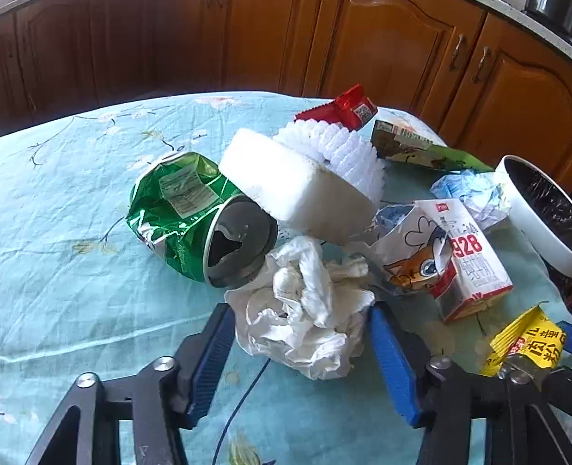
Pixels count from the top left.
| deeper object, the point at x=158, y=58 vs the point at x=132, y=449 | The point at x=158, y=58. |
| depth to the point at x=61, y=265 | 6.0 inches. |
| the point at x=310, y=452 depth | 4.2 inches. |
